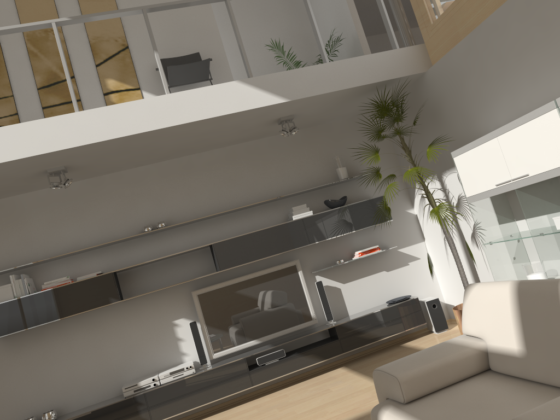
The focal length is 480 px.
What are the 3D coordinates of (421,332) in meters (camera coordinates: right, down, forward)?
(1.65, 1.43, 5.66)

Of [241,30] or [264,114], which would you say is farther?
[241,30]

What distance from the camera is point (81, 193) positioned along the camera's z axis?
16.8 feet

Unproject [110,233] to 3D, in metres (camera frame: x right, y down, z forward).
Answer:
(-1.79, 0.25, 5.10)

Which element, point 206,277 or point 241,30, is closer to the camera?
point 206,277

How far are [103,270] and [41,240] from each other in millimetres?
685

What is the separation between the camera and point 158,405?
15.3ft

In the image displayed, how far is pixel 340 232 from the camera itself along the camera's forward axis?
5.34 metres

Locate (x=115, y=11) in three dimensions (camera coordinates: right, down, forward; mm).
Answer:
(-1502, -1812, 4434)

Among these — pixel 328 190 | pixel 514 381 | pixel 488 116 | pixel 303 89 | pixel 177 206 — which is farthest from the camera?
pixel 328 190

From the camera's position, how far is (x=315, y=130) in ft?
19.0

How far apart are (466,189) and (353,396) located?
6.66ft

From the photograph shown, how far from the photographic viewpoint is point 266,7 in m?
7.17

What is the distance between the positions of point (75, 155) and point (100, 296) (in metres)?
1.38

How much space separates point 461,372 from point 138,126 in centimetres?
321

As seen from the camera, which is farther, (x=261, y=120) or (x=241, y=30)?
(x=241, y=30)

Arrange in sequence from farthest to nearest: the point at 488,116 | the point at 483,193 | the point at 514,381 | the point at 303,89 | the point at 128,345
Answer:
the point at 128,345, the point at 303,89, the point at 488,116, the point at 483,193, the point at 514,381

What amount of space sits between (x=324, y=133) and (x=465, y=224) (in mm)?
1929

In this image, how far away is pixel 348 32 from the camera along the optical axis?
642 centimetres

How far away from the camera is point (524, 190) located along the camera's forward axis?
3.67 meters

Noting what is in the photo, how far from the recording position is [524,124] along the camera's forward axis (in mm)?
3419

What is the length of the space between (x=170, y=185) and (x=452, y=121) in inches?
119

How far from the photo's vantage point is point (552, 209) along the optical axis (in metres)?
3.70
